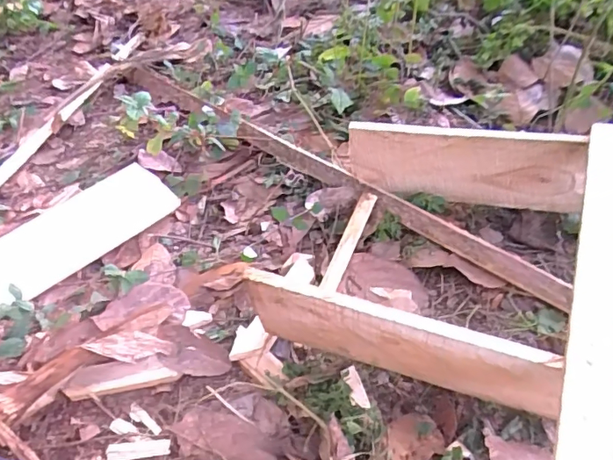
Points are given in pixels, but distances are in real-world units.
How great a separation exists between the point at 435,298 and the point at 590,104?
0.47 m

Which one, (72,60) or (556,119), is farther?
(72,60)

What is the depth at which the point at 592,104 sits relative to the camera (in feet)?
2.75

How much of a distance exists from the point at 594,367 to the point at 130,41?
107.5 centimetres

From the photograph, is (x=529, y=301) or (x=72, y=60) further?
(x=72, y=60)

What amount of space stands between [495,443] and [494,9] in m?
0.89

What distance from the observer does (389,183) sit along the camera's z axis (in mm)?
725

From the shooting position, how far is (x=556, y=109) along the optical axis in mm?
853

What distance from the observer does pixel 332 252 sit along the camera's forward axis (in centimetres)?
66.7

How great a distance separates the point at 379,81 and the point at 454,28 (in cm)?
32.2

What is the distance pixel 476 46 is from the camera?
101.1 centimetres

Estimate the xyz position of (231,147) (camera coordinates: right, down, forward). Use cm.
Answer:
(-11.9, -13.1, 82.1)

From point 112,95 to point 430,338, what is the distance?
33.35 inches

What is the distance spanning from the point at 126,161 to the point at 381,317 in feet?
1.86

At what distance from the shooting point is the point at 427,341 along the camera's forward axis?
44.3cm

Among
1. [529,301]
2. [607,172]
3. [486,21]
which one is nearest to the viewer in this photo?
[607,172]

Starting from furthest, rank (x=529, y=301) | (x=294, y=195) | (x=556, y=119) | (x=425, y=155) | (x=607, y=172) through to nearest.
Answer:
(x=556, y=119), (x=294, y=195), (x=425, y=155), (x=529, y=301), (x=607, y=172)

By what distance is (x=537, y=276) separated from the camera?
59.1 cm

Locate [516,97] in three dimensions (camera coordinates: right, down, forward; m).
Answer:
(0.357, -0.224, 0.879)

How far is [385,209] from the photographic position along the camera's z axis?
69.1 cm

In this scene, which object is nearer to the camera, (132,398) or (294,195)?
(132,398)

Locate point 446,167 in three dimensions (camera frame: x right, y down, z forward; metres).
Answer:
(0.181, -0.081, 0.669)

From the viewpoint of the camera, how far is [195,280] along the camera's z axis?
659 millimetres
